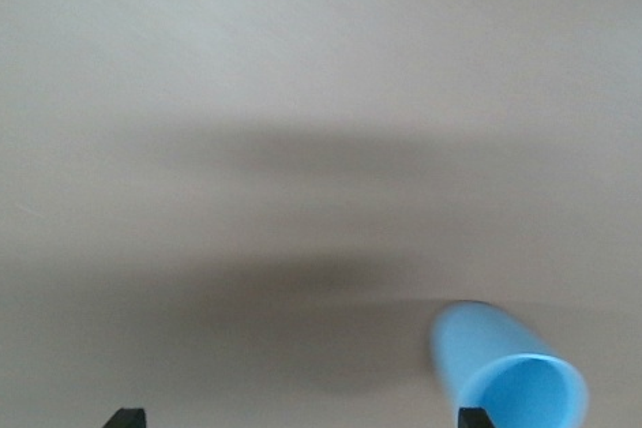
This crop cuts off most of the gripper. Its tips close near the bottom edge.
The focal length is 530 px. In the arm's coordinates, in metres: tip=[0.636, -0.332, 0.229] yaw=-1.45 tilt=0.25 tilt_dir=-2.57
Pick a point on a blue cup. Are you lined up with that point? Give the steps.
Blue cup: at (494, 367)
Where the gripper would land: (286, 207)
Offset right in the image ≈ 0.119 m
Offset up in the image ≈ -0.075 m
Image right, in the arm's axes = (cos(yaw), sin(yaw)) = (cos(-1.45), sin(-1.45)) = (0.121, -0.993)
Image up, in the arm's axes = (-sin(yaw), cos(yaw)) = (0.993, 0.121)
Move = offset right × image right + offset up × image up = 0.119 × (0.121, -0.993) + (-0.075) × (0.993, 0.121) = (-0.060, -0.127) m
New position = tip + move = (0.636, -0.332) + (-0.060, -0.127) = (0.576, -0.459) m
Distance to move = √((-0.060)² + (-0.127)²) = 0.140 m
Lined up (within 0.02 m)? 0.140 ≥ 0.02, so no
